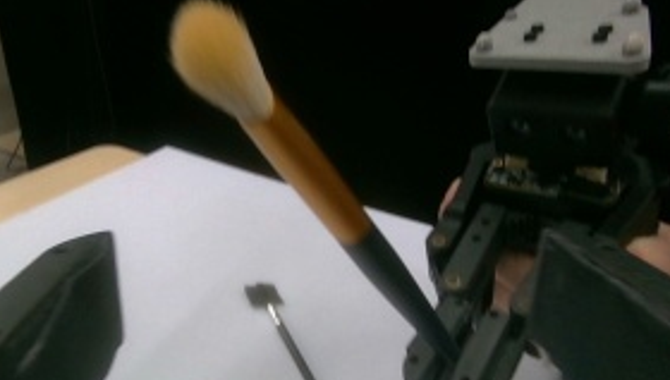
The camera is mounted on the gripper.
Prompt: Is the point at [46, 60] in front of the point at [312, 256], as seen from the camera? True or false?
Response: False.

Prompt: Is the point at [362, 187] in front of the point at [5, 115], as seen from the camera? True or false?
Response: True.

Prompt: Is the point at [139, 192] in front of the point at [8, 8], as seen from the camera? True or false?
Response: True.

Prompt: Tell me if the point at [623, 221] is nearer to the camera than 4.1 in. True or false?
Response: False.

